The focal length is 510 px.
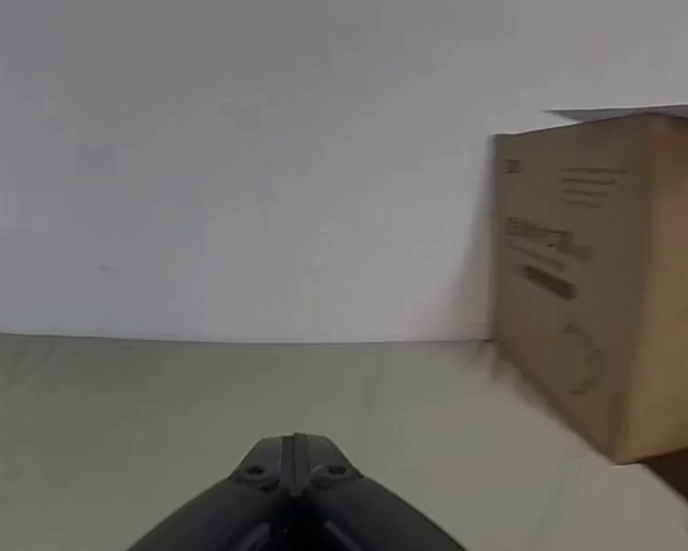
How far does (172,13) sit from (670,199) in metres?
1.077

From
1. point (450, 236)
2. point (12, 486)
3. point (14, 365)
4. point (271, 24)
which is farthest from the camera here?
point (450, 236)

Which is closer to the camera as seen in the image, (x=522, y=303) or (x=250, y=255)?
(x=522, y=303)

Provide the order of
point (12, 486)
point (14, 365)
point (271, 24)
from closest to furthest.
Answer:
point (12, 486), point (14, 365), point (271, 24)

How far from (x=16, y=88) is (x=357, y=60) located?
33.58 inches

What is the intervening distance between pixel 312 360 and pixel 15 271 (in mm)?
793

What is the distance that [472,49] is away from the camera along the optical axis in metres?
1.111

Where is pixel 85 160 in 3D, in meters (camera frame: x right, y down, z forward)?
(-0.616, -0.269, 1.084)

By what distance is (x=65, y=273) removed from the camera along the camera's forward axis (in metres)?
1.133

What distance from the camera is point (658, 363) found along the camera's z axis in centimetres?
63.5

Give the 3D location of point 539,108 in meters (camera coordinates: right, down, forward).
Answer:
(0.488, -0.398, 1.154)

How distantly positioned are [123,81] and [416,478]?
103.5cm

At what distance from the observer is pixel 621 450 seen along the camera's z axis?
2.171 feet

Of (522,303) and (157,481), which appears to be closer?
(157,481)

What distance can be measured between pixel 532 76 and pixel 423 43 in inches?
11.27

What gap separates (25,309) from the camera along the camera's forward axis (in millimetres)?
1141

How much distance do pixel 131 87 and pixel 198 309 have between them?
1.819 feet

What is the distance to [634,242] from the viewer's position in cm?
63.7

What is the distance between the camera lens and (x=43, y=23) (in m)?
1.001

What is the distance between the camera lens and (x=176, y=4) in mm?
1029

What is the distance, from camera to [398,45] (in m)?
1.096

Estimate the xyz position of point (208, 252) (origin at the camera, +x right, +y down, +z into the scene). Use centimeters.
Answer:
(-31.7, -5.2, 115.5)

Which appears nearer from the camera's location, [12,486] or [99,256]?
[12,486]
